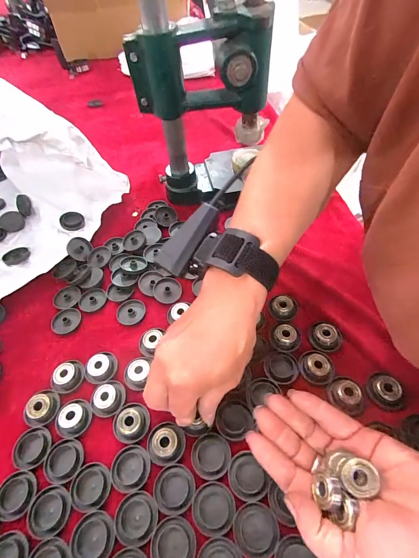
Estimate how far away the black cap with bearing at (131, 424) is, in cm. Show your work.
Endpoints: (131, 403), (131, 444)
Physical size: about 3.7 cm
Size in pixels = 444 - 403 = 41 px
Focal length: about 290 px
Distance from the camera = focal length * physical size / size in pixels = 290 * 3.7 / 41 = 26.2 cm
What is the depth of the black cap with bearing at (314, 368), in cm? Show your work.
Endpoints: (299, 368), (333, 368)
Physical size: about 3.3 cm
Size in pixels = 333 - 299 = 34 px
Distance from the camera = focal length * physical size / size in pixels = 290 * 3.3 / 34 = 28.1 cm
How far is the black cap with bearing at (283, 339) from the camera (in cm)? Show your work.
Endpoints: (269, 338), (300, 338)
Physical size: about 3.2 cm
Size in pixels = 300 - 269 = 31 px
Distance from the camera = focal length * physical size / size in pixels = 290 * 3.2 / 31 = 29.9 cm
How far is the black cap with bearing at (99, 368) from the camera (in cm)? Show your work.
Endpoints: (84, 368), (117, 368)
Physical size: about 3.3 cm
Size in pixels = 117 - 84 = 33 px
Distance from the camera = focal length * physical size / size in pixels = 290 * 3.3 / 33 = 29.0 cm
